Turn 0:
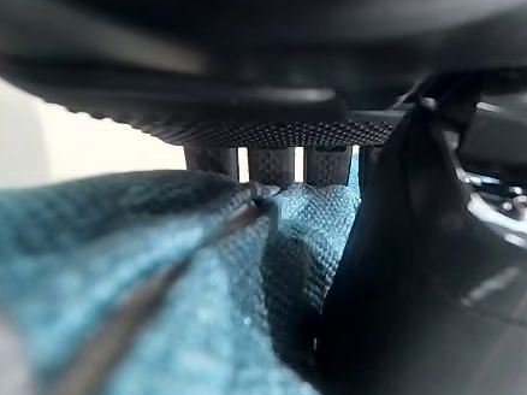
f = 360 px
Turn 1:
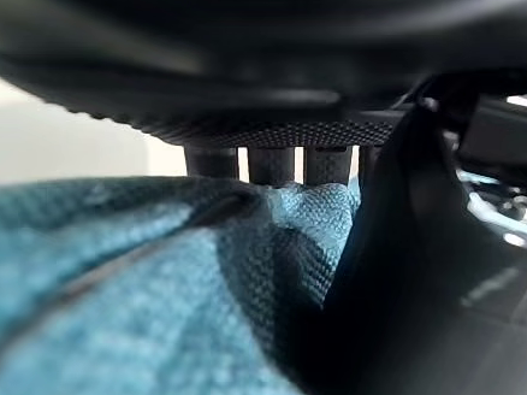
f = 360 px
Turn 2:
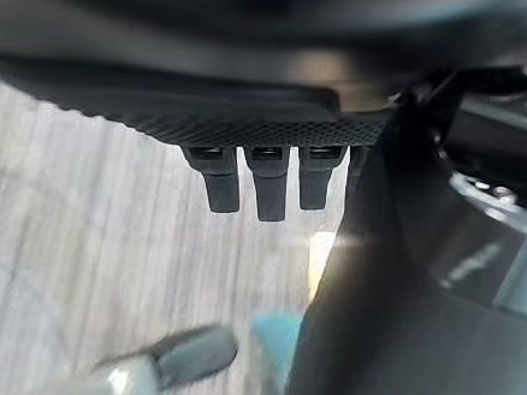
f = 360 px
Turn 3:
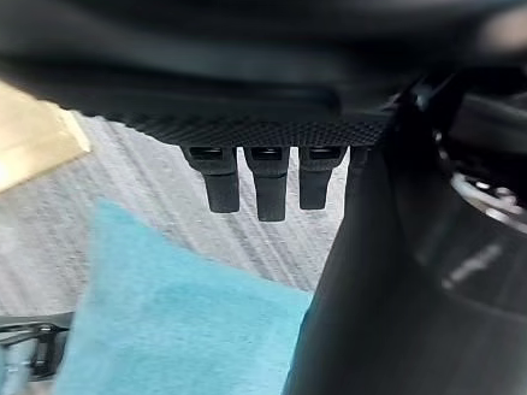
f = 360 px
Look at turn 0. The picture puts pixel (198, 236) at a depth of 8 cm.
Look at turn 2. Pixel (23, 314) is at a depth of 57 cm.
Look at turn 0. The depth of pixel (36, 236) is 7 cm.
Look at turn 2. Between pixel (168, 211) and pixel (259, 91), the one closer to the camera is pixel (259, 91).
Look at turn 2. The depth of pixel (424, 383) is 6 cm.
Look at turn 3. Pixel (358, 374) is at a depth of 7 cm.
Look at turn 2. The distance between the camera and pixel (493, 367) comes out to 6 cm.
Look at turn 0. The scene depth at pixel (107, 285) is 6 cm.
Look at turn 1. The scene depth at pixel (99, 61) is 6 cm.
